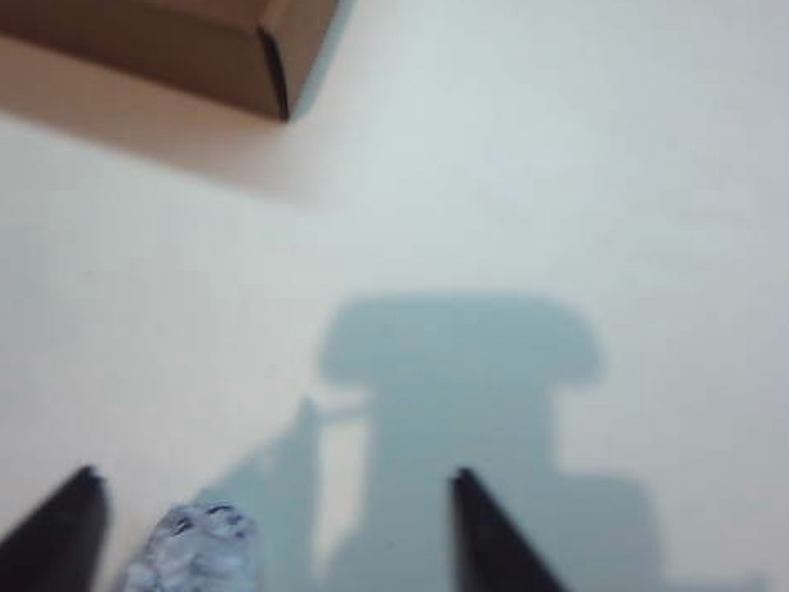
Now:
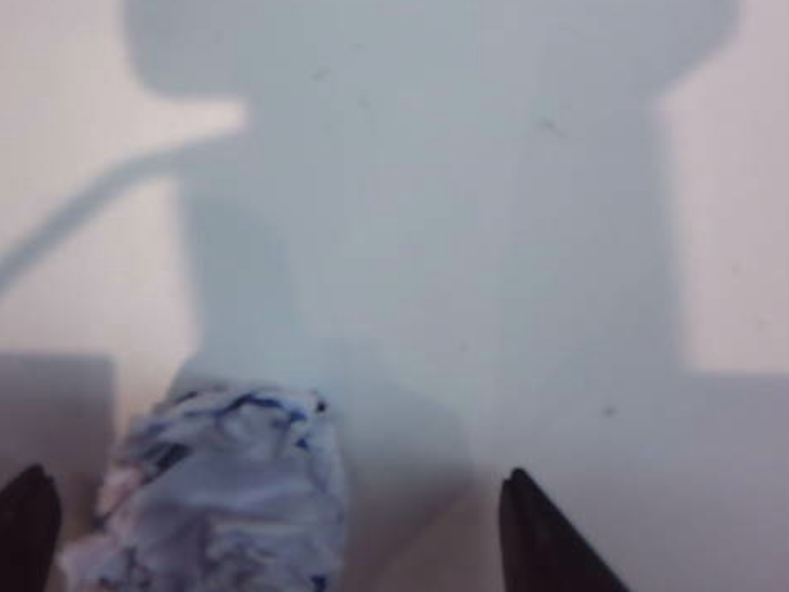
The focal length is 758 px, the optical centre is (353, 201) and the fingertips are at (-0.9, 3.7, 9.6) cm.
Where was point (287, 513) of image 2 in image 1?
[230, 561]
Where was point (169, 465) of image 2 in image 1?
[183, 530]
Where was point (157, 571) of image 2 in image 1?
[168, 587]
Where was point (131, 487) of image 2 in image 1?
[164, 542]
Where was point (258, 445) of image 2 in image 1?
[221, 528]
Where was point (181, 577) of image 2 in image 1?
[178, 589]
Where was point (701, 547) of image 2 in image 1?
out of view
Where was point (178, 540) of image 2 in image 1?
[181, 570]
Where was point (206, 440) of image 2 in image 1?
[200, 521]
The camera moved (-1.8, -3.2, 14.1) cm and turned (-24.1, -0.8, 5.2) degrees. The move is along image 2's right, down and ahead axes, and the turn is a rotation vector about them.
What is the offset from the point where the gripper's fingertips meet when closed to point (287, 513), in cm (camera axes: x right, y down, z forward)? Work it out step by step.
Match in image 1: (230, 561)
Lens distortion: small
Without the rotation = (230, 561) rotated by (24.1, 0.8, -5.2) degrees = (269, 226)
Disparity in y = 226 − 513 = -287 px
Pixels from centre = 226 − 201 = 25 px
Depth = (focal length × move down − pixels from centre × move ahead) / disparity = (758 × (-3.2) − 25 × 14.1) / (-287) = (-2425.6 − 352.5) / (-287) = -2778.1 / (-287) = 9.7 cm
Right of the camera = (x − centre x) × depth / focal length = (287 − 353) × 9.7 / 758 = -0.8 cm
Down from the camera = (y − centre y) × depth / focal length = (513 − 201) × 9.7 / 758 = 4.0 cm
From the fingertips = (right, down, depth) − fingertips = (-0.8, 4.0, 9.7) − (-0.9, 3.7, 9.6) = (0.1, 0.3, 0.1) cm
Between the fingers? yes
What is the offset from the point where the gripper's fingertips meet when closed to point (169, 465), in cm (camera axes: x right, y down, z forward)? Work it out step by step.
Match in image 1: (183, 530)
Lens distortion: small
Without the rotation = (183, 530) rotated by (24.1, 0.8, -5.2) degrees = (222, 205)
Disparity in y = 205 − 465 = -260 px
Pixels from centre = 205 − 201 = 4 px
Depth = (focal length × move down − pixels from centre × move ahead) / disparity = (758 × (-3.2) − 4 × 14.1) / (-260) = (-2425.6 − 56.4) / (-260) = -2482 / (-260) = 9.5 cm
Right of the camera = (x − centre x) × depth / focal length = (169 − 353) × 9.5 / 758 = -2.3 cm
Down from the camera = (y − centre y) × depth / focal length = (465 − 201) × 9.5 / 758 = 3.3 cm
From the fingertips = (right, down, depth) − fingertips = (-2.3, 3.3, 9.5) − (-0.9, 3.7, 9.6) = (-1.4, -0.4, -0.1) cm
Between the fingers? yes
